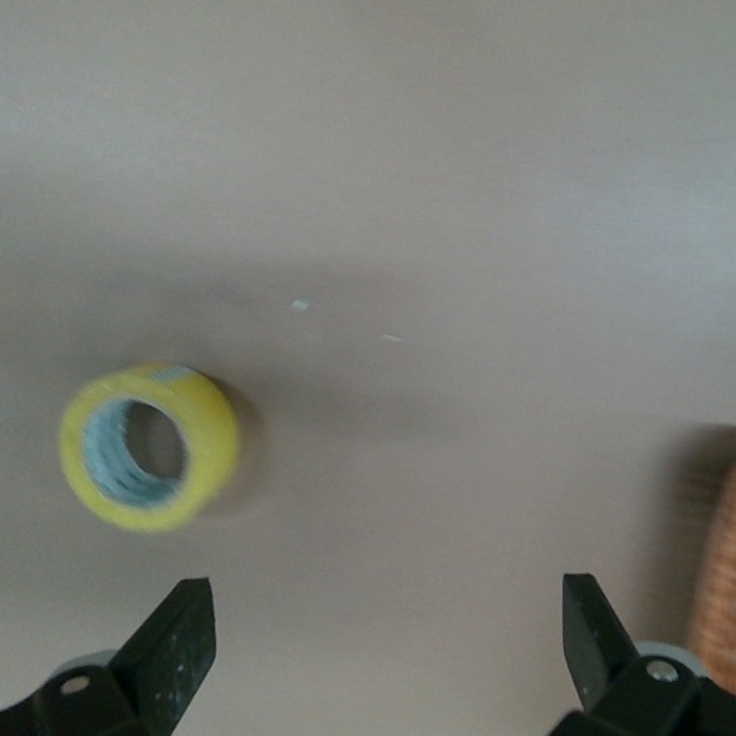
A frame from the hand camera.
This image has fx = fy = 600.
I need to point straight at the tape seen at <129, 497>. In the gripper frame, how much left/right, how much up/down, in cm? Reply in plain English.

The alignment correction needed for the tape seen at <129, 497> in gripper coordinates is 18.9 cm left and 5.3 cm down.

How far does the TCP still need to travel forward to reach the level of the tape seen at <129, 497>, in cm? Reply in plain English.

Depth-wise, along the approach, the tape seen at <129, 497> lies in front of the fingers by 23.1 cm.

